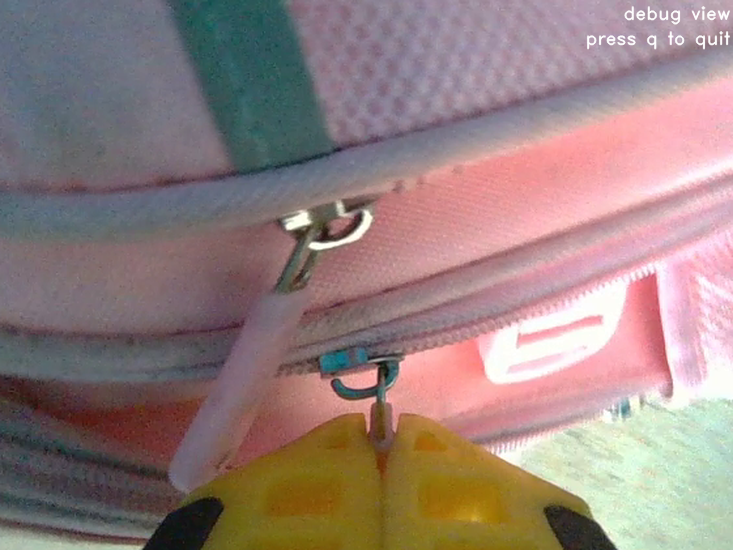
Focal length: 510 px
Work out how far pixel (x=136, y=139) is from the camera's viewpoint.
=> 0.069 meters.
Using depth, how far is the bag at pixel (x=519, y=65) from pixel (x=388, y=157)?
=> 0.023 meters.
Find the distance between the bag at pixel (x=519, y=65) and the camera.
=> 0.070 meters.
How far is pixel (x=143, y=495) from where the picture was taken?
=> 0.106 meters.
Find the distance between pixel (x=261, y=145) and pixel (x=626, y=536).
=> 0.248 meters.
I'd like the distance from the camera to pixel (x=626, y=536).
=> 0.229 meters.
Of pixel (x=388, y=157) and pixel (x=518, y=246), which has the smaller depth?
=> Pixel (x=388, y=157).
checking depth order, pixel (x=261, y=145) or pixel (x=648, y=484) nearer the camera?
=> Pixel (x=261, y=145).
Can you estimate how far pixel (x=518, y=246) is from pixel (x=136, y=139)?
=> 0.067 meters.
